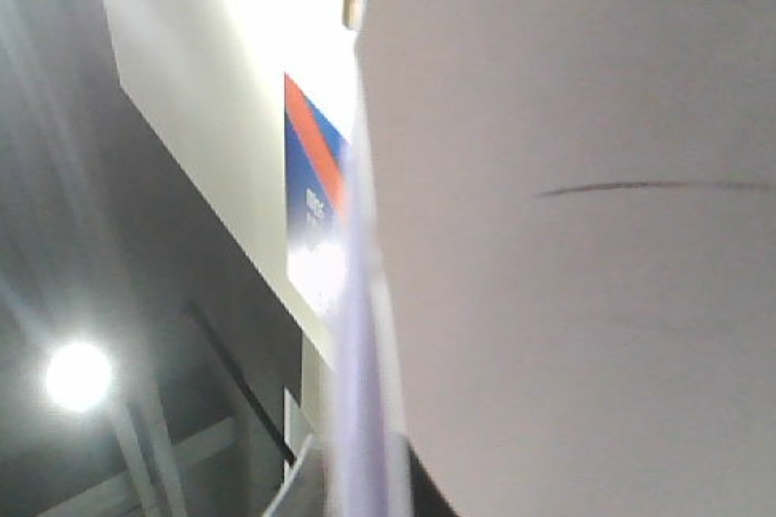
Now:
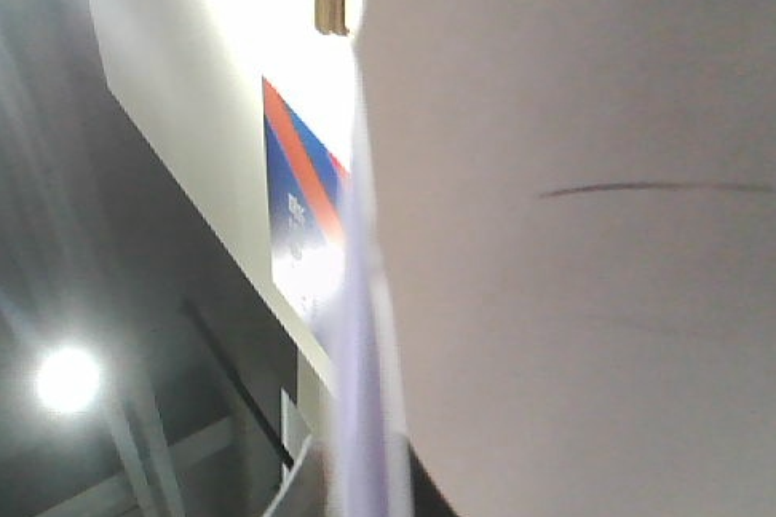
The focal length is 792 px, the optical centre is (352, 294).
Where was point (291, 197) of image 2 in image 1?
[310, 192]
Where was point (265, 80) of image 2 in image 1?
[288, 77]
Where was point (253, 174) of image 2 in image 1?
[271, 171]
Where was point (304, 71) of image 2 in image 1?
[328, 67]
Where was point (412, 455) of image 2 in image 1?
on the gripper
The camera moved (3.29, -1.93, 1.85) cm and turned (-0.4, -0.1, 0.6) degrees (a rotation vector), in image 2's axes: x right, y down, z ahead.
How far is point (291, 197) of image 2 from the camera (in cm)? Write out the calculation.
Same point in image 1: (310, 192)
Lens distortion: small
Without the rotation = (310, 192) rotated by (0.4, 0.1, -0.6) degrees = (310, 187)
Disparity in x = 310 - 291 = 19 px
Pixels from centre = 310 - 352 = -42 px
Depth = (focal length * move right - pixels from centre * move ahead) / disparity = (792 * 3.29 - (-42) * 1.85) / 19 = (2605.68 - (-77.7)) / 19 = 2683.38 / 19 = 141.2 cm
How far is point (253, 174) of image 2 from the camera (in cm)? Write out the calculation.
Same point in image 1: (271, 171)
Lens distortion: small
Without the rotation = (271, 171) rotated by (0.4, 0.1, -0.6) degrees = (271, 166)
Disparity in x = 271 - 253 = 18 px
Pixels from centre = 271 - 352 = -81 px
Depth = (focal length * move right - pixels from centre * move ahead) / disparity = (792 * 3.29 - (-81) * 1.85) / 18 = (2605.68 - (-149.85)) / 18 = 2755.53 / 18 = 153.1 cm
